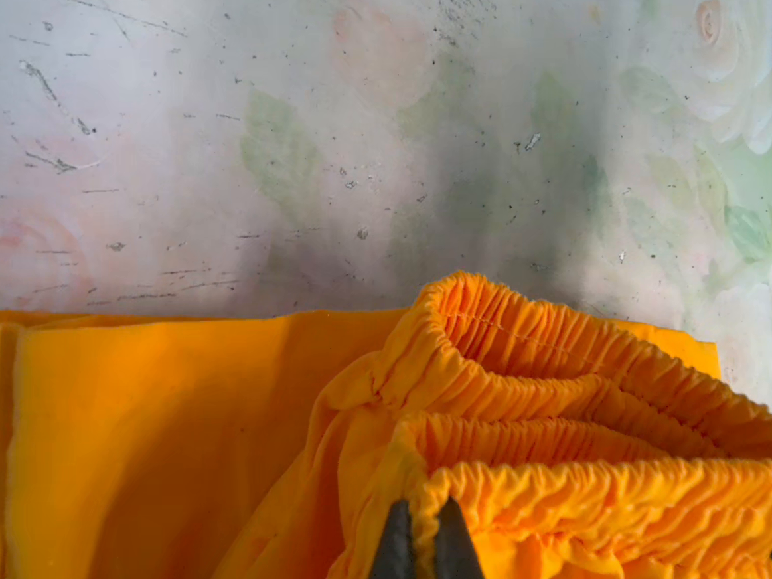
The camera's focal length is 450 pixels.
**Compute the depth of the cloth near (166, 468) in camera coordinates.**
Depth: 13.8 cm.

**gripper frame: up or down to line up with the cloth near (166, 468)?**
Go down.

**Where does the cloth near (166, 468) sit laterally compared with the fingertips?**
Looks like 7.8 cm to the left.

